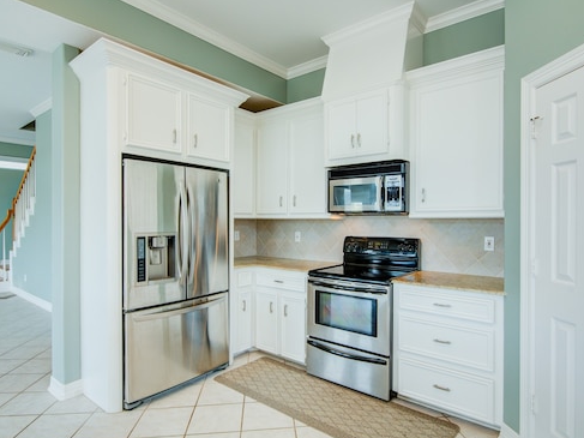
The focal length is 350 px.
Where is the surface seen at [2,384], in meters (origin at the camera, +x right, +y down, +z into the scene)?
(-2.33, 1.34, 2.94)

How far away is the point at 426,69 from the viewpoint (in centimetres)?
268

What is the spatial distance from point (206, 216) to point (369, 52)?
193 cm

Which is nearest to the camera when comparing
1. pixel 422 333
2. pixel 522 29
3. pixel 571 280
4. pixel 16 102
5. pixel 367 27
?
pixel 571 280

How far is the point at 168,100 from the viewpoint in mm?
2725

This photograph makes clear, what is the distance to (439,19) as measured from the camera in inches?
115

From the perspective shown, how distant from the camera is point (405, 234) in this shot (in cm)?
313

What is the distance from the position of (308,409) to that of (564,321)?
65.9 inches

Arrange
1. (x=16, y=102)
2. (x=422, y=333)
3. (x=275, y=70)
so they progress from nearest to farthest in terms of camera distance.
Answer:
1. (x=422, y=333)
2. (x=275, y=70)
3. (x=16, y=102)

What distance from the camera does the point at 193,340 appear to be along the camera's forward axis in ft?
9.43

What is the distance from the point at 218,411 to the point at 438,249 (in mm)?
2113

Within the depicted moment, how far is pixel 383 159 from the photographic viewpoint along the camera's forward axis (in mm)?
2797

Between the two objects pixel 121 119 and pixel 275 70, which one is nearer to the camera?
pixel 121 119

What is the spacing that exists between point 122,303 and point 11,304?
176 inches

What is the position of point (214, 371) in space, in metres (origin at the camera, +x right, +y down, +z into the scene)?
(-0.67, 1.33, 3.09)

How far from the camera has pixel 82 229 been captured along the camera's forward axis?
8.91 feet

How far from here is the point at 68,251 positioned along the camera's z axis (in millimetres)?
2677

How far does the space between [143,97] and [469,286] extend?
2.61 metres

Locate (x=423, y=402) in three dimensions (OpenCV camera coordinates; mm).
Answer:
(922, 1280, 2421)

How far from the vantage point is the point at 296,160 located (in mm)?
3579

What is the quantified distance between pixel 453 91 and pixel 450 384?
2.07 meters

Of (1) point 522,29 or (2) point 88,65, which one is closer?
(1) point 522,29

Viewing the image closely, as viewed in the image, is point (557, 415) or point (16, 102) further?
point (16, 102)
